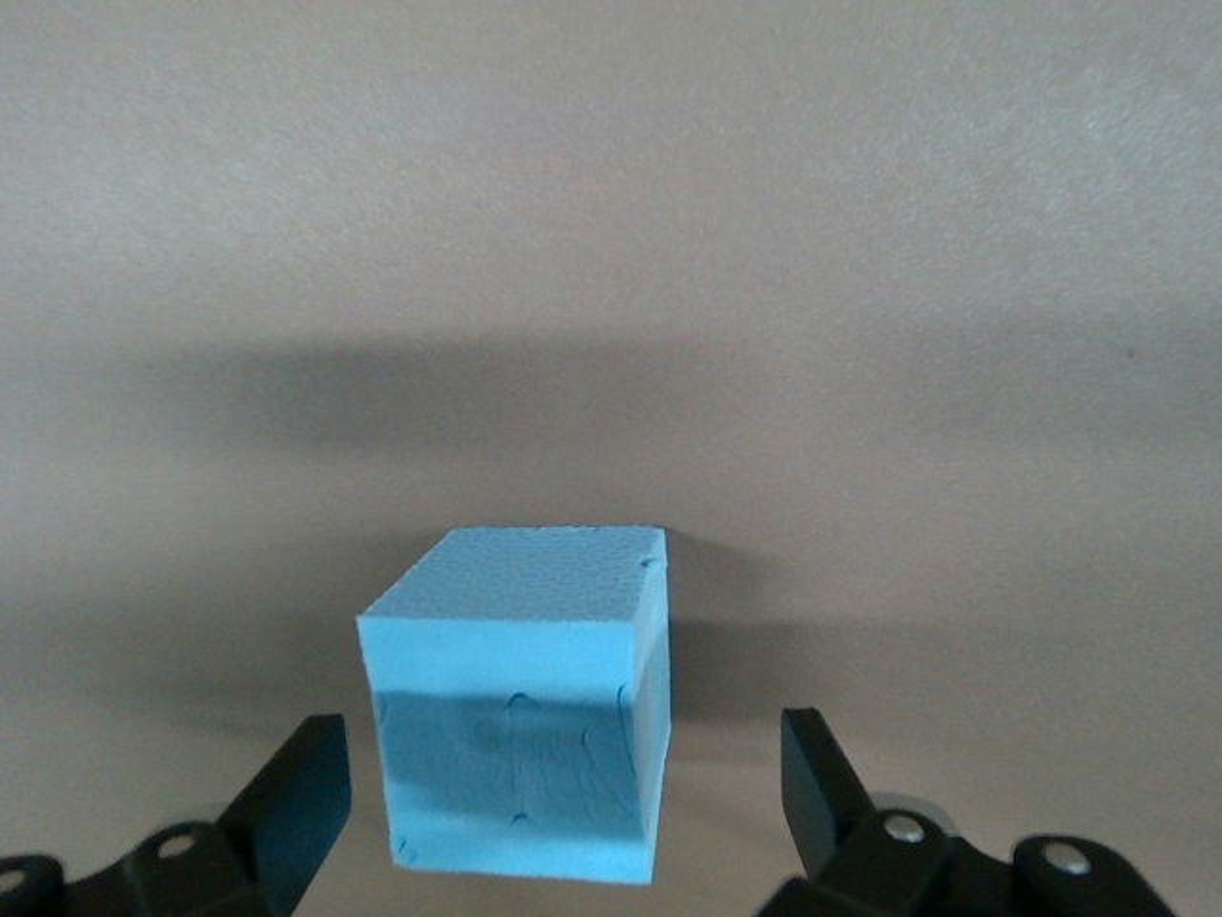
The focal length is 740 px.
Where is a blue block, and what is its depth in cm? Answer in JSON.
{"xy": [516, 650], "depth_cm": 13.8}
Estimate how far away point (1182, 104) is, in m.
0.153
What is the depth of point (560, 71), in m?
0.171
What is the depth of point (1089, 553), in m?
0.177
